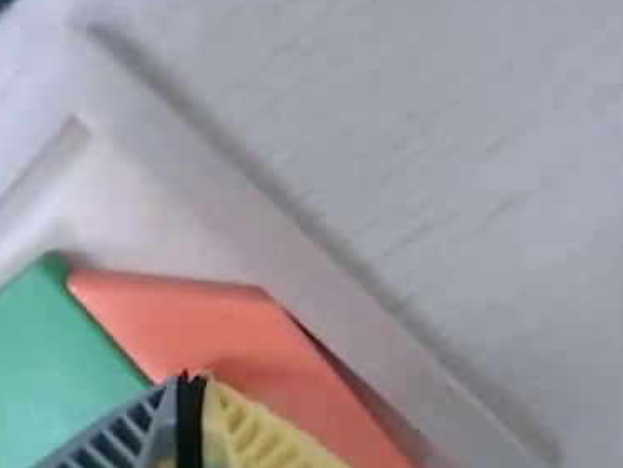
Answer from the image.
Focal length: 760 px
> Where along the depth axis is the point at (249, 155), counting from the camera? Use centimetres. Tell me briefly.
In this image, the depth of the point at (249, 155) is roughly 12.7 centimeters.
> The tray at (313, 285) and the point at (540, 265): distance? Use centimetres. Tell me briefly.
Straight-line distance, the tray at (313, 285) to the point at (540, 265): 4.0 centimeters.
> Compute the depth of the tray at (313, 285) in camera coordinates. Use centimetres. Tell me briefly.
The camera is separated from the tray at (313, 285) by 13.4 centimeters.
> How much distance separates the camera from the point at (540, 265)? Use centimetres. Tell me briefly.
From the lens, the point at (540, 265) is about 13.8 centimeters away.
